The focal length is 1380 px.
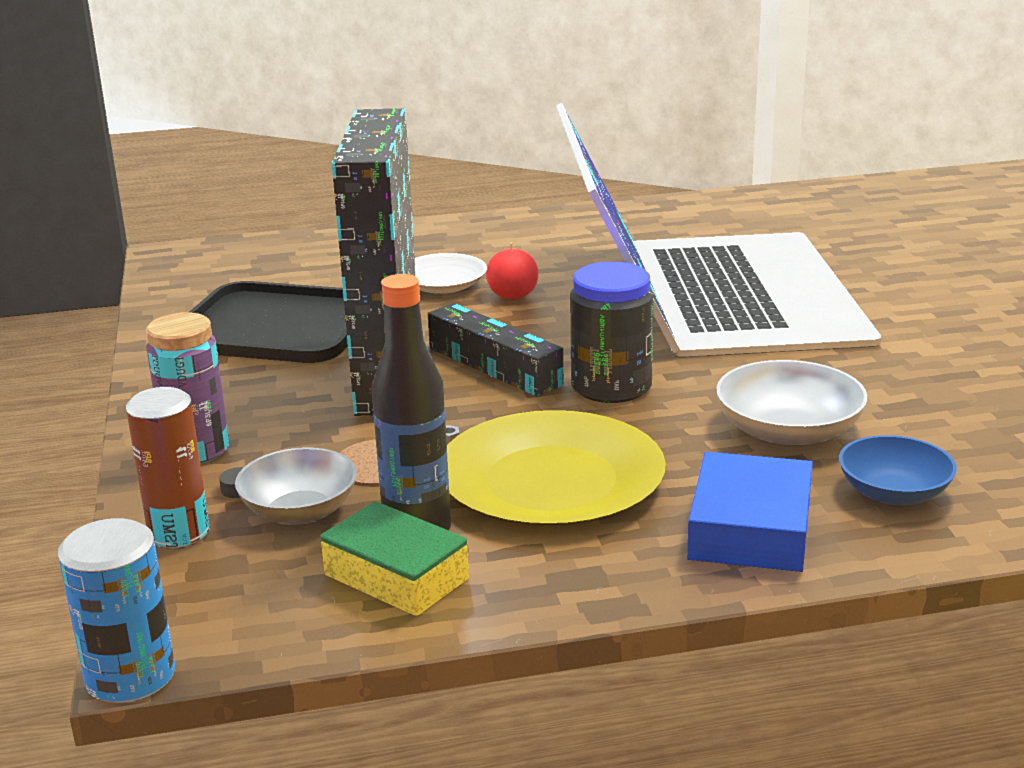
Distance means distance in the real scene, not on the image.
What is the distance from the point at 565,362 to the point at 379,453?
0.39m

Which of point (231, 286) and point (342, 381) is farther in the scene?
point (231, 286)

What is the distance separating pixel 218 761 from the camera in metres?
2.20

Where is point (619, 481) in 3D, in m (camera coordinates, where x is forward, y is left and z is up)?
(1.264, -0.098, -0.089)

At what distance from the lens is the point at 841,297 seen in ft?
5.30

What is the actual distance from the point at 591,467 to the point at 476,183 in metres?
3.62

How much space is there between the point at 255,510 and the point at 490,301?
0.55 metres

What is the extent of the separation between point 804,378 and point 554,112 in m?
3.55

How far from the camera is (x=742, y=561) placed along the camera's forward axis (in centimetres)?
114.3

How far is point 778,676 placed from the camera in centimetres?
235.4

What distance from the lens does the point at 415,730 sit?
2.26 metres

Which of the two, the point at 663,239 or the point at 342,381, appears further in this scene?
the point at 663,239

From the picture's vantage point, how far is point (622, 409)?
140.4 cm

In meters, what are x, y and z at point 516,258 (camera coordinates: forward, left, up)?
(1.641, -0.005, 0.149)

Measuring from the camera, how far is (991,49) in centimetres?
406.9

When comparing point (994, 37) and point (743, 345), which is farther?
point (994, 37)

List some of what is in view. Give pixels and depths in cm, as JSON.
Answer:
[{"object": "can", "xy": [117, 609], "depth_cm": 97.0}]

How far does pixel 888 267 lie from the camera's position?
1.73 m
